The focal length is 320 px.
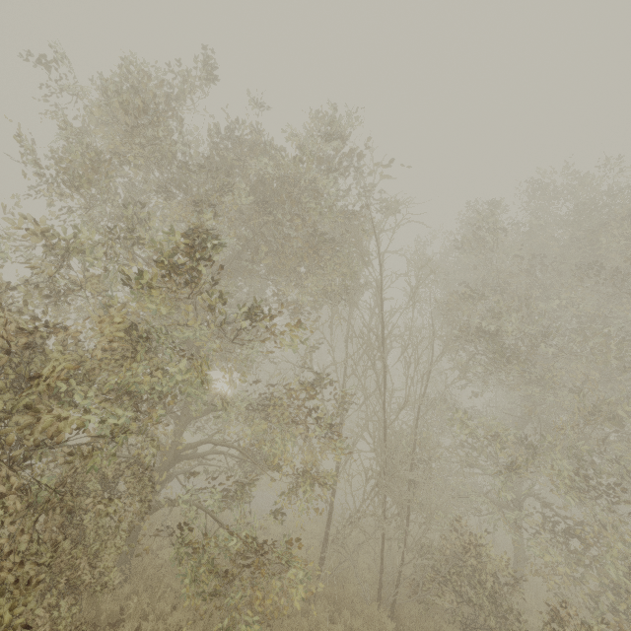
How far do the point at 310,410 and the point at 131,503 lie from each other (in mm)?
3639

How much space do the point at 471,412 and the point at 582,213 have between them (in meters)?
9.37

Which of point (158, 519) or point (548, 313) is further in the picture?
point (548, 313)

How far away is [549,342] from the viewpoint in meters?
12.8

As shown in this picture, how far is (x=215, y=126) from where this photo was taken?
316 inches

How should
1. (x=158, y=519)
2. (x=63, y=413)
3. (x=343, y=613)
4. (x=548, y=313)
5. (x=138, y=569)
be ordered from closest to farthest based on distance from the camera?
(x=63, y=413)
(x=138, y=569)
(x=343, y=613)
(x=158, y=519)
(x=548, y=313)

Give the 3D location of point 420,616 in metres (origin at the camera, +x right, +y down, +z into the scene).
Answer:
(2.88, 8.26, 8.66)

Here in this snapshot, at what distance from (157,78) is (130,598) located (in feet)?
41.0

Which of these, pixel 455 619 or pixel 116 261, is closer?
pixel 116 261

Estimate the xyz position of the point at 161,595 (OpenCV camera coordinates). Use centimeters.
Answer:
(-336, 608, 686)

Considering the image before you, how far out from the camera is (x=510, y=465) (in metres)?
7.68

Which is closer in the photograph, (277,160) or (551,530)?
(277,160)

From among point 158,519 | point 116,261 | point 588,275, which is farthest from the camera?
point 158,519

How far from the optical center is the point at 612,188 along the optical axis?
1034 centimetres

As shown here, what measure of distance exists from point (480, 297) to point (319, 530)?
1020 cm

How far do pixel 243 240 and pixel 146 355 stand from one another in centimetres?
516

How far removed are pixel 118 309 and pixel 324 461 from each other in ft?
75.8

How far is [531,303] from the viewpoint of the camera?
9953mm

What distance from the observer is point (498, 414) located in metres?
17.2

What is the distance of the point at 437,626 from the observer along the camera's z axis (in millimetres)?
7832

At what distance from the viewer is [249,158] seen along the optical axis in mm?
8023

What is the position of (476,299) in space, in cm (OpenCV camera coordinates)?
(507, -51, 991)

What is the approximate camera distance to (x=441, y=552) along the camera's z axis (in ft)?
30.0
